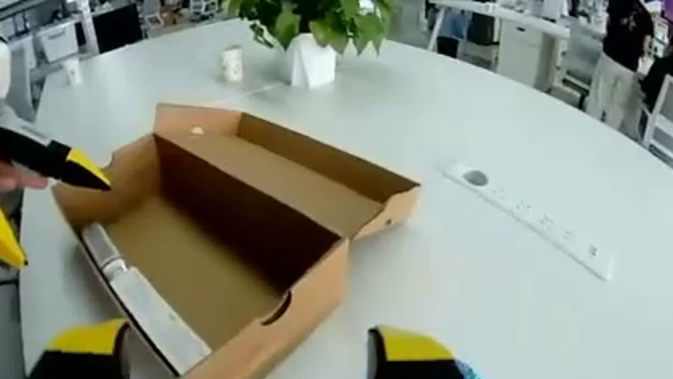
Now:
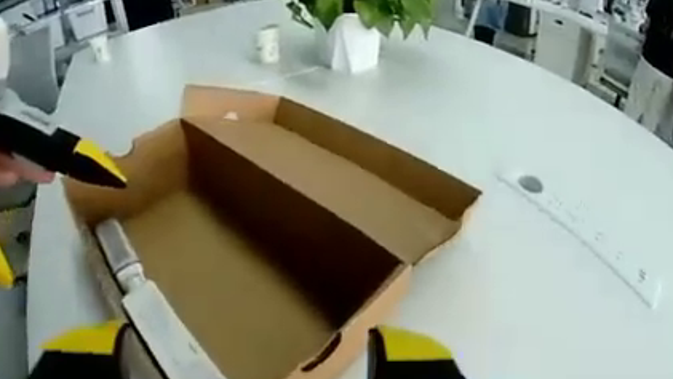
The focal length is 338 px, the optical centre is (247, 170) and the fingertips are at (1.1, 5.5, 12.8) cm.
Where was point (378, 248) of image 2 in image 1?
[322, 230]
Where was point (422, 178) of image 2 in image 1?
[364, 175]
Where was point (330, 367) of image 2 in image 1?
[290, 327]
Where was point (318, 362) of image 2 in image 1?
[275, 318]
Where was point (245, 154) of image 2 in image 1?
[211, 161]
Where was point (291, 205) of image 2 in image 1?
[250, 202]
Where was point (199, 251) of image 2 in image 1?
[172, 246]
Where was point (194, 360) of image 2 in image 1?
[172, 326]
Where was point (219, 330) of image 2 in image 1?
[194, 302]
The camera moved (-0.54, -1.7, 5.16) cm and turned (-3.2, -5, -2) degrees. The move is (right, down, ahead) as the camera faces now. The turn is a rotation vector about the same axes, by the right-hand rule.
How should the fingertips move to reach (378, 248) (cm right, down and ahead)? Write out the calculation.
In image 1: (322, 230)
Lens distortion: too large to triangulate
Depth ≈ 19.9 cm
Right of the camera ≈ 8.3 cm
Down from the camera ≈ 4.9 cm
Offset = (right, down, depth) - fingertips = (8.3, 4.9, 19.9) - (1.1, 5.5, 12.8) = (7.2, -0.6, 7.1) cm
Between the fingers? no
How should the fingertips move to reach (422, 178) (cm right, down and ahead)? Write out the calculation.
In image 1: (364, 175)
Lens distortion: too large to triangulate
Depth ≈ 31.5 cm
Right of the camera ≈ 18.0 cm
Down from the camera ≈ 0.8 cm
Offset = (right, down, depth) - fingertips = (18.0, 0.8, 31.5) - (1.1, 5.5, 12.8) = (16.9, -4.7, 18.7) cm
Between the fingers? no
